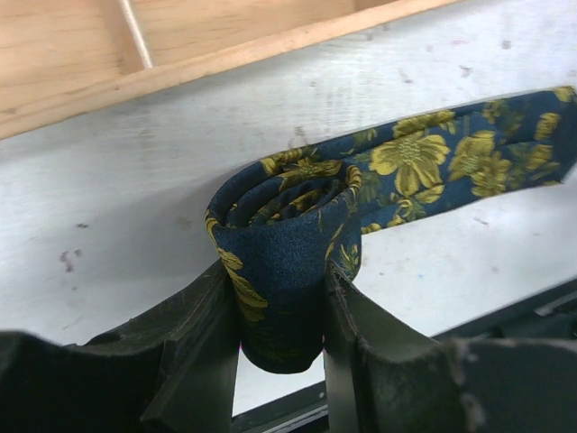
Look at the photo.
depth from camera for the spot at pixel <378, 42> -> 19.9 cm
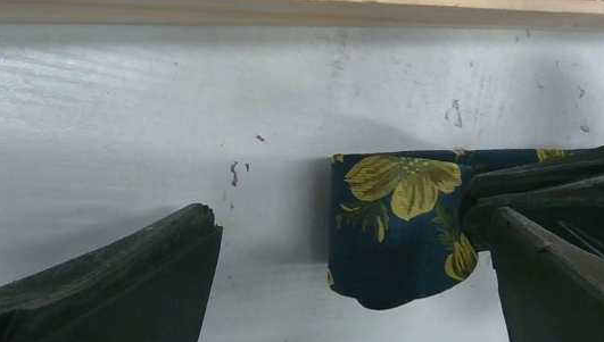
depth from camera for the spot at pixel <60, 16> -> 14.0 cm
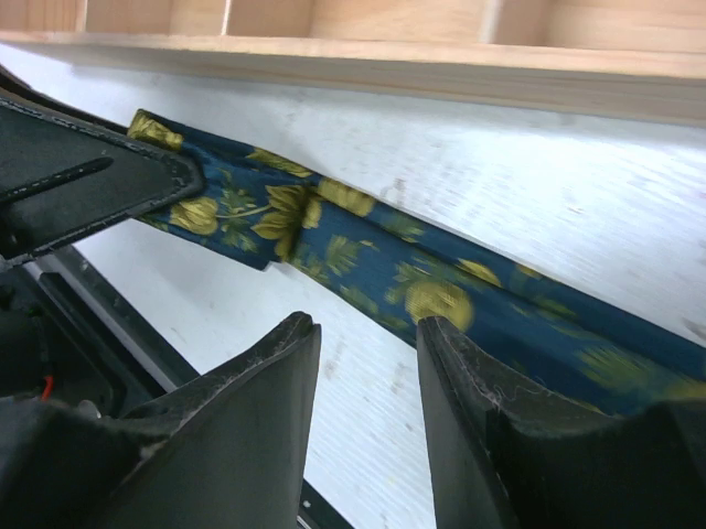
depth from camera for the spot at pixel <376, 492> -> 21.7 cm
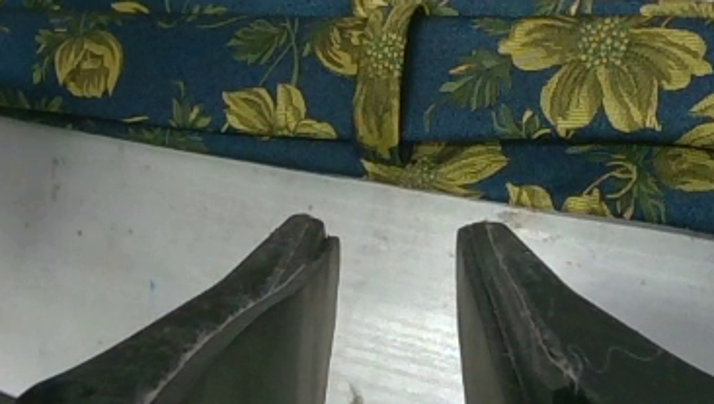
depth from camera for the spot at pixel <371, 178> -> 24.0 cm
